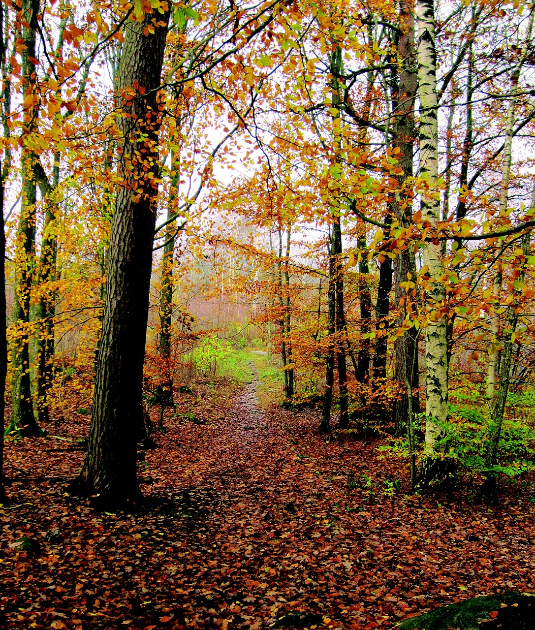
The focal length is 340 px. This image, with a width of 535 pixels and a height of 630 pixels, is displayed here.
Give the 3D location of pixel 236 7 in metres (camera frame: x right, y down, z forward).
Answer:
(-0.22, -2.20, 2.47)

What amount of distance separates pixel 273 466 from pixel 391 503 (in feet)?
10.1

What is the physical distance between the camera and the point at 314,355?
1126 cm

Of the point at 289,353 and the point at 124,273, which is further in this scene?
the point at 289,353

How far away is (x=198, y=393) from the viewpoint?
1691 centimetres

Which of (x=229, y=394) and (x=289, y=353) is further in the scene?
(x=229, y=394)

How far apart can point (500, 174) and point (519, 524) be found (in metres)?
10.9

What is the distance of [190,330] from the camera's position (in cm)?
1100

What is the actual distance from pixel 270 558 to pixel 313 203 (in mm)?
4329

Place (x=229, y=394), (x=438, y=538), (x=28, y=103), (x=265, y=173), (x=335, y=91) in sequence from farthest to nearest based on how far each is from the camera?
(x=229, y=394) > (x=265, y=173) > (x=438, y=538) > (x=335, y=91) > (x=28, y=103)

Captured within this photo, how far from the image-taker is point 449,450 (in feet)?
18.7

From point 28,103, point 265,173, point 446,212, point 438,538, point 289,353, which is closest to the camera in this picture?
point 28,103

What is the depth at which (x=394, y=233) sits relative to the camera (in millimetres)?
2541

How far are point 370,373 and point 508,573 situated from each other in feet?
32.3

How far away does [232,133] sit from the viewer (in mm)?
4480

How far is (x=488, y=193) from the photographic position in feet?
37.0

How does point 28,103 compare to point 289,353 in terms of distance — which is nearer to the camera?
point 28,103

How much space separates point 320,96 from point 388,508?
8458 millimetres

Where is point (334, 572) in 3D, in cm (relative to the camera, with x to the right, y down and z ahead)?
(77, 296, 396)

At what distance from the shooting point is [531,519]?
199 inches

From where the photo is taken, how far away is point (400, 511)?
18.0ft

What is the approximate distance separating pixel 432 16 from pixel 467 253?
15.8 feet

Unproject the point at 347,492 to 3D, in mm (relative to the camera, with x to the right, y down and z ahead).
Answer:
(1510, 3341, 6480)
